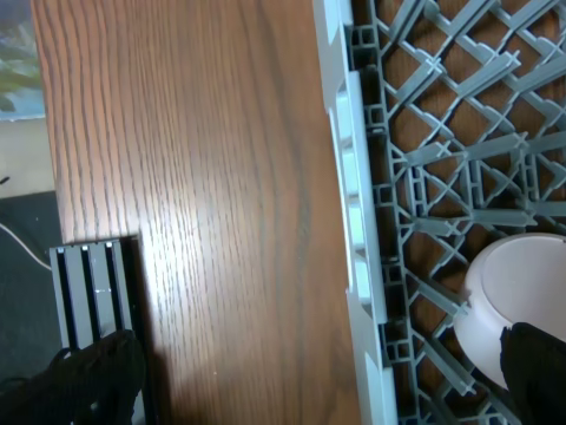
Prompt: How far would I have to move to get from pixel [324, 327] to pixel [343, 70] in a straight line?
[a] 21.5 cm
[b] 84.4 cm
[c] 42.6 cm
[d] 167.3 cm
Response: [a] 21.5 cm

Prompt: How far would I have to move to get from pixel [360, 237] to pixel [251, 348] in a straight line?
[a] 14.6 cm
[b] 5.2 cm
[c] 8.7 cm
Response: [a] 14.6 cm

Prompt: How far would I have to move to get from pixel [304, 91] to pixel [537, 132] in a straight line?
[a] 20.7 cm
[b] 14.7 cm
Response: [a] 20.7 cm

Prompt: depth check: pixel [251, 348] vs pixel [360, 237], which is farther
[a] pixel [251, 348]
[b] pixel [360, 237]
Response: [a] pixel [251, 348]

